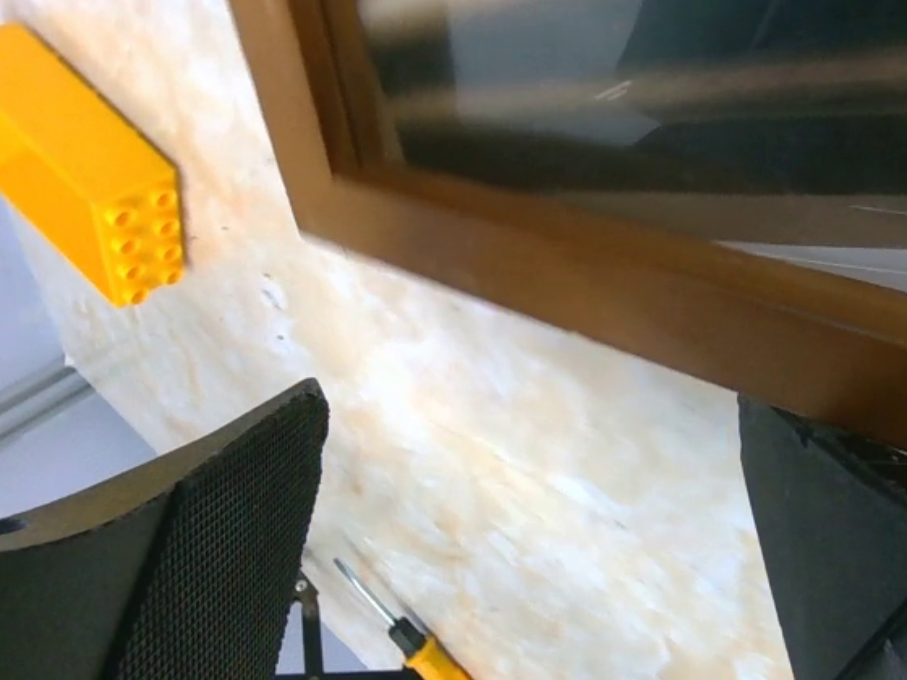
sideways move to the screwdriver at pixel 430,663 (inches; positive means left): +2.1
fingertips to the screwdriver at pixel 430,663 along approach axis (inches): 0.4
the small yellow plastic block at pixel 62,157 left/right from fingers (inches; positive means left): +6.7
forward gap from fingertips along the approach axis to the small yellow plastic block at pixel 62,157 (inches): 4.7
